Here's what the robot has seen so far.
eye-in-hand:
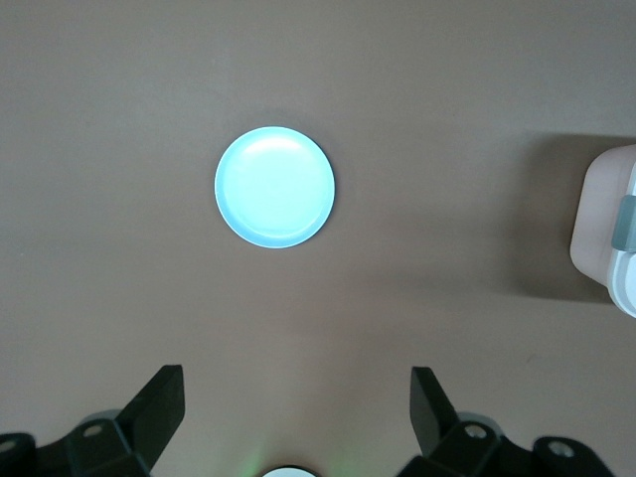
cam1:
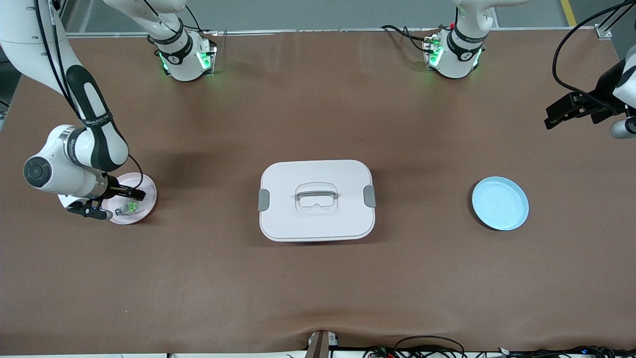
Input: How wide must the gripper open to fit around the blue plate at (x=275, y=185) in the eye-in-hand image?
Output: approx. 18.6 cm
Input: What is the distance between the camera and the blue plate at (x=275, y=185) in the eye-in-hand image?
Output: approx. 59.9 cm
